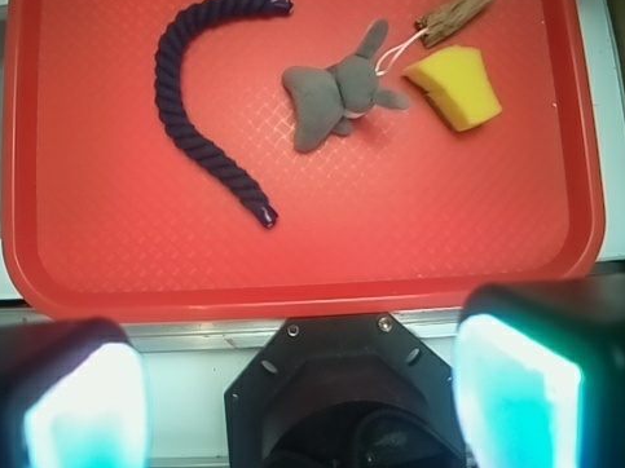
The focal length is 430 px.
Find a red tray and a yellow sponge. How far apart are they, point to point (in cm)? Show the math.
Red tray: at (300, 268), depth ~ 29.2 cm
Yellow sponge: at (457, 91), depth ~ 28.1 cm
Offset across the image ~ 15.8 cm
Depth offset = 29.2 - 28.1 = 1.1 cm
Distance = sqrt(offset across the image**2 + depth offset**2) = sqrt(15.8**2 + 1.1**2) = 15.8 cm
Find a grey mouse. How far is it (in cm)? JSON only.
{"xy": [340, 101], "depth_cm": 28.3}
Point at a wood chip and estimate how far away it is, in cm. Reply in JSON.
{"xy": [454, 10], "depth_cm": 29.8}
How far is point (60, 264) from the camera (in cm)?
29.2
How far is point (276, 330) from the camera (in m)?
0.288
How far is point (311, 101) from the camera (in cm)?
28.6
